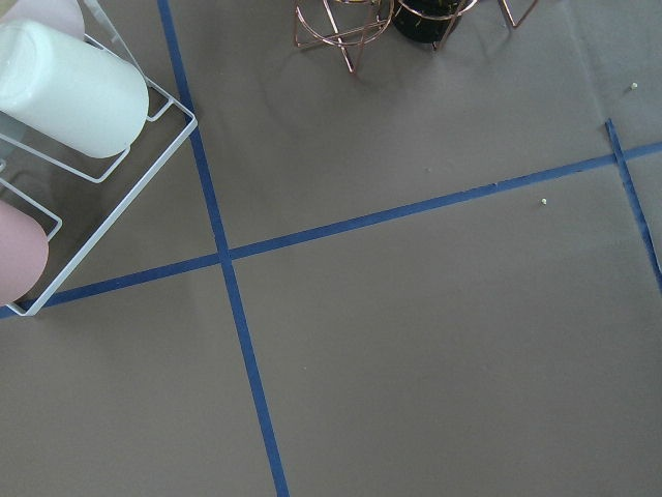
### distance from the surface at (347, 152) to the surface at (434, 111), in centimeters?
About 9.6 cm, straight-line.

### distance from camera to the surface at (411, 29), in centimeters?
It's roughly 46.1 cm from the lens.

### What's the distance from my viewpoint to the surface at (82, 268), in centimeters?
I'd estimate 41.7 cm.

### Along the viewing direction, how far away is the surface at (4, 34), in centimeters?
I'd estimate 28.1 cm.

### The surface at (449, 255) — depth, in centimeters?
That's 45.0 cm.

